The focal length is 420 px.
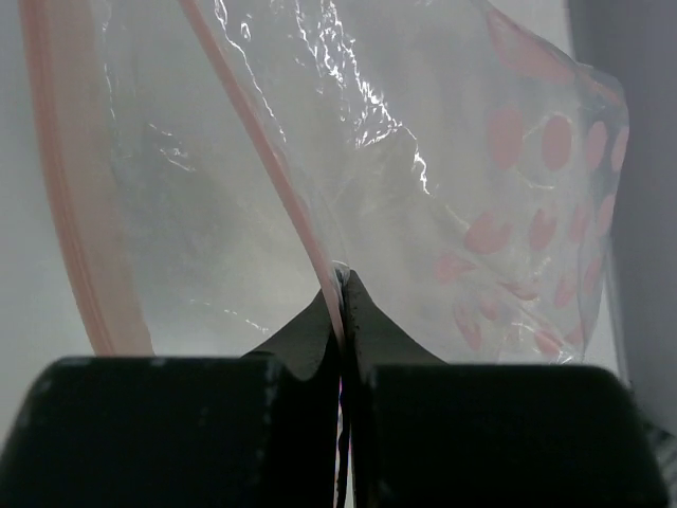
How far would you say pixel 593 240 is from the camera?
0.381m

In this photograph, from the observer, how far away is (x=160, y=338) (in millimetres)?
235

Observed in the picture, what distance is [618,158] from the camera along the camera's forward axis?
37.0 cm

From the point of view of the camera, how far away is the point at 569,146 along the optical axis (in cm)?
34.1

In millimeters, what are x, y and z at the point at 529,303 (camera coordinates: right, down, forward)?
(160, 40, 353)

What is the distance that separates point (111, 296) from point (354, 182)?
0.156 metres

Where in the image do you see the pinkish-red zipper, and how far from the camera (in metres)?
(277, 159), 0.246 metres

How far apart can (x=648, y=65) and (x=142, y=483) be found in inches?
17.52

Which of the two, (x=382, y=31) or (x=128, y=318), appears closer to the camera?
(x=128, y=318)

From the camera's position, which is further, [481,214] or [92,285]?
[481,214]

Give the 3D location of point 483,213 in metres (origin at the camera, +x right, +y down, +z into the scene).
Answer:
(0.108, -0.033, 0.316)

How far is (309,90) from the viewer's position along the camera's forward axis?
0.249 meters

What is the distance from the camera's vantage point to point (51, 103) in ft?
0.649

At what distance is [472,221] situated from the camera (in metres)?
0.313

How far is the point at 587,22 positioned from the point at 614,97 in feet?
0.218

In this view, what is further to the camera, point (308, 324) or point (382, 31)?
point (382, 31)

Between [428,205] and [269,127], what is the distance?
0.123 m

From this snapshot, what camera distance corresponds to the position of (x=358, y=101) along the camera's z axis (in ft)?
0.856
